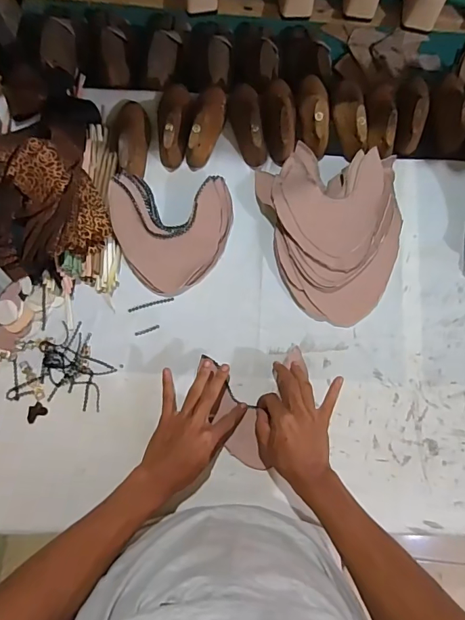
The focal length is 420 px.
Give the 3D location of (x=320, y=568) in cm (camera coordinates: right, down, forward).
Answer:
(9.5, 27.9, 44.1)

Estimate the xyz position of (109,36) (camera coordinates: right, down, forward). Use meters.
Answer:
(-0.217, -0.484, 0.757)

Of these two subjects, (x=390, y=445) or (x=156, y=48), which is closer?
(x=390, y=445)

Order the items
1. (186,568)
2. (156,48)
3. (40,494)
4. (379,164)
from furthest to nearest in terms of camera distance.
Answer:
(156,48) → (379,164) → (40,494) → (186,568)

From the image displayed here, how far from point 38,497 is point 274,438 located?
1.122 feet

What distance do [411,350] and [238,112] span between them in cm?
45.6

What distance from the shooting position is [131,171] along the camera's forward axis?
645 millimetres

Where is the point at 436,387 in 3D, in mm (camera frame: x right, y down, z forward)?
(308, 118, 626)

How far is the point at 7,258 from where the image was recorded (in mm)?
601

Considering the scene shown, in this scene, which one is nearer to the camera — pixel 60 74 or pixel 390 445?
pixel 390 445

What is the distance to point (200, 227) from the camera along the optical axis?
2.079ft

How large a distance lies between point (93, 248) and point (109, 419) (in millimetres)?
254

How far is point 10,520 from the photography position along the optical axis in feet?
1.843

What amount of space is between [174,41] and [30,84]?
273mm

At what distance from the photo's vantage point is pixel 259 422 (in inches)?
22.76

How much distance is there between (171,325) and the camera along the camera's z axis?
63.1 cm

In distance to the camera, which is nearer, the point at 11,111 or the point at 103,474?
the point at 103,474

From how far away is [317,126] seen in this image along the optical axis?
64.4 cm

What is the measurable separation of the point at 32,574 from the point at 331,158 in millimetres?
676

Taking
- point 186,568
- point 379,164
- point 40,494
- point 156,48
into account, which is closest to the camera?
point 186,568

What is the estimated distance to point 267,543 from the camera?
1.410ft

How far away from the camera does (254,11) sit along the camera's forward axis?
24.47 inches

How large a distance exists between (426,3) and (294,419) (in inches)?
22.94
